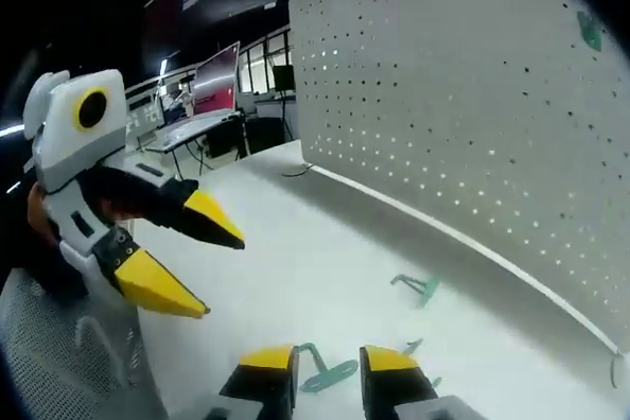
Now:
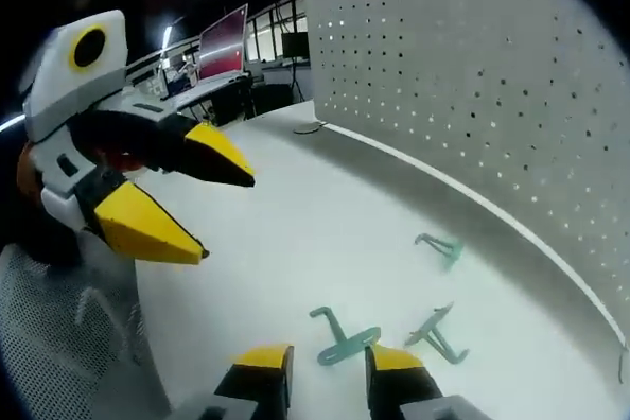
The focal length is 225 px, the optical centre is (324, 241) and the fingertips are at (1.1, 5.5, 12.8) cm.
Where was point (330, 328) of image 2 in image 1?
[313, 360]
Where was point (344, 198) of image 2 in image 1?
[327, 244]
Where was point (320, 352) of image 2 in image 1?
[306, 381]
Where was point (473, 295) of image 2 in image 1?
[447, 328]
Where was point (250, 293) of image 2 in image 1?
[244, 329]
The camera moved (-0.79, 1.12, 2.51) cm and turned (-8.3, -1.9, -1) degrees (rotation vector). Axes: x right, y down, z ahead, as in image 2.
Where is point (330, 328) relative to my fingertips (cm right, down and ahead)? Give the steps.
Match in image 1: (313, 360)
Lens distortion: too large to triangulate
Depth ≈ 15.2 cm
Right of the camera ≈ 0.4 cm
Down from the camera ≈ 6.2 cm
Offset = (right, down, depth) - fingertips = (0.4, 6.2, 15.2) - (1.1, 5.5, 12.8) = (-0.7, 0.7, 2.4) cm
Would closing now pinch that exact spot? no
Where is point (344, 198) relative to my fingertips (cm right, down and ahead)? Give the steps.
Match in image 1: (327, 244)
Lens distortion: small
Corrected for the turn = (327, 244) rotated by (8.3, 1.9, 1) degrees = (335, 211)
Parallax in y = 211 - 198 = 13 px
Pixels from centre = 211 - 241 = -30 px
Depth = (focal length · move down - pixels from centre · move ahead) / parallax = (225 · 1.12 - (-30) · 2.51) / 13 = (252 - (-75.3)) / 13 = 327.3 / 13 = 25.2 cm
Right of the camera = (x - centre x) · depth / focal length = (344 - 324) · 25.2 / 225 = 2.2 cm
Down from the camera = (y - centre y) · depth / focal length = (198 - 241) · 25.2 / 225 = -4.8 cm
Offset = (right, down, depth) - fingertips = (2.2, -4.8, 25.2) - (1.1, 5.5, 12.8) = (1.1, -10.3, 12.4) cm
Would closing now pinch that exact spot? no
